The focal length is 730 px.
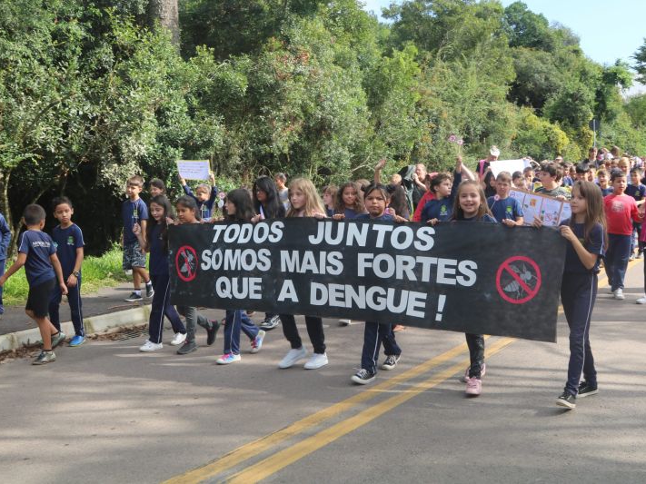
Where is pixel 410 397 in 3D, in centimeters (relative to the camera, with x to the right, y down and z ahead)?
(71, 127, 599)

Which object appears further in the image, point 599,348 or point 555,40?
point 555,40

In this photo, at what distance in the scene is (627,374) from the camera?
659 cm

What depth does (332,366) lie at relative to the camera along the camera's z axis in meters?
7.12

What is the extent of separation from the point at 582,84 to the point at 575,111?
2386 millimetres

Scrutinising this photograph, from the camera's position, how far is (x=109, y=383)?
21.8 feet

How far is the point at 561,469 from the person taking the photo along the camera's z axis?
443 centimetres

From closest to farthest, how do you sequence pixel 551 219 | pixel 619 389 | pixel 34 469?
pixel 34 469 → pixel 619 389 → pixel 551 219

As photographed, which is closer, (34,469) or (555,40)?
(34,469)

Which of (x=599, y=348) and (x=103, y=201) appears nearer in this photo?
(x=599, y=348)

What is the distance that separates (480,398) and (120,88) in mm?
10956

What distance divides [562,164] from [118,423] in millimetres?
13814

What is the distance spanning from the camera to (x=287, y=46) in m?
20.5

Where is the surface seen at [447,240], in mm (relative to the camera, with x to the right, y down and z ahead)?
(1062, -15, 6241)

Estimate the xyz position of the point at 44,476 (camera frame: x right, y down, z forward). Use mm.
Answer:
(-1712, 1443, 4480)

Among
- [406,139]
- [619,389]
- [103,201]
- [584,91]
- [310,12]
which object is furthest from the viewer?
[584,91]

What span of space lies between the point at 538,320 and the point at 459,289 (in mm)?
694

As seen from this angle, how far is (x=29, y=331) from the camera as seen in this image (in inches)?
343

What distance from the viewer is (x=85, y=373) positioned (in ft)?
23.2

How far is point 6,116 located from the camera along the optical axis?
41.0 ft

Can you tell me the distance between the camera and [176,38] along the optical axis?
18014 millimetres

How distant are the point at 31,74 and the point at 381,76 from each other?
14717 millimetres

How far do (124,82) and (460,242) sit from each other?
10.6 metres
